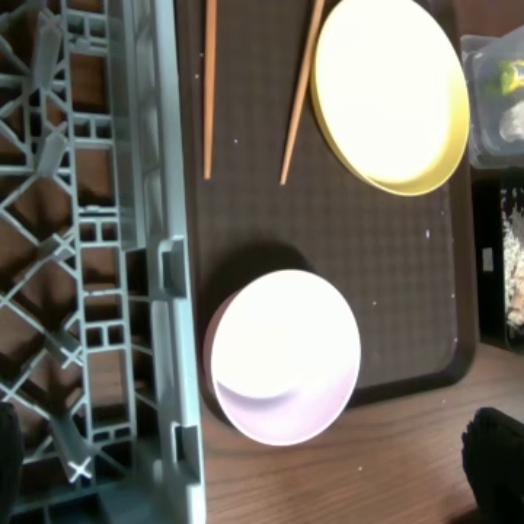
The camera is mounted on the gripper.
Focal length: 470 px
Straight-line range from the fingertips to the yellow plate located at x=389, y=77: 41.5cm.
